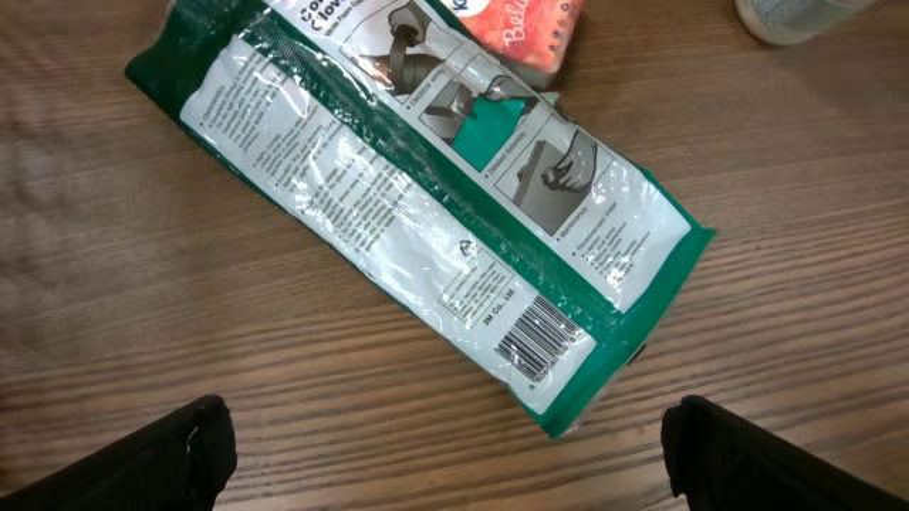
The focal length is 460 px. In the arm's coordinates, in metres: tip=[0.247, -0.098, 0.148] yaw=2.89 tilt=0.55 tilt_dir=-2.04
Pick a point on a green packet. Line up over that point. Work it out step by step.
Green packet: at (526, 239)
Where the gripper would land: (414, 339)
Gap right in the image ~ 0.051 m
Gap up in the image ~ 0.052 m
Image right, in the arm's axes = (cos(yaw), sin(yaw)) = (cos(2.89), sin(2.89)) = (-0.969, 0.249)
Image up, in the arm's axes = (-sin(yaw), cos(yaw)) = (-0.249, -0.969)
Move = gap right * image right + gap up * image up = 0.051 * (-0.969, 0.249) + 0.052 * (-0.249, -0.969) = (-0.062, -0.038) m
Goal = tip + move = (0.247, -0.098) + (-0.062, -0.038) = (0.185, -0.136) m
Distance to move = sqrt((-0.062)**2 + (-0.038)**2) = 0.073 m
Lined up before the move (within 0.02 m)? 0.073 >= 0.02, so no
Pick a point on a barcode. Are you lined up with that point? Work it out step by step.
Barcode: at (541, 335)
Where the gripper would land: (414, 339)
Gap right in the image ~ 0.062 m
Gap up in the image ~ 0.006 m
Image right, in the arm's axes = (cos(yaw), sin(yaw)) = (cos(2.89), sin(2.89)) = (-0.969, 0.249)
Image up, in the arm's axes = (-sin(yaw), cos(yaw)) = (-0.249, -0.969)
Move = gap right * image right + gap up * image up = 0.062 * (-0.969, 0.249) + 0.006 * (-0.249, -0.969) = (-0.062, 0.010) m
Goal = tip + move = (0.247, -0.098) + (-0.062, 0.010) = (0.185, -0.088) m
Distance to move = sqrt((-0.062)**2 + 0.010**2) = 0.063 m
Lined up (within 0.02 m)? 0.063 >= 0.02, so no
